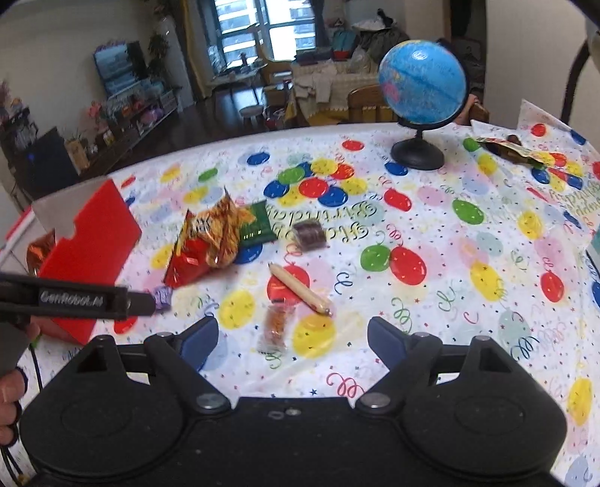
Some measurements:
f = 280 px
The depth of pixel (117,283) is 12.7 inches.
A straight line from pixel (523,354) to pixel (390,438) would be 9.6 inches long.
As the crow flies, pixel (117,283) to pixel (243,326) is 8.0 inches.
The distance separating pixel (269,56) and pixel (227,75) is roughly 52.3 inches.
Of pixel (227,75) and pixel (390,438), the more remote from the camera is pixel (227,75).
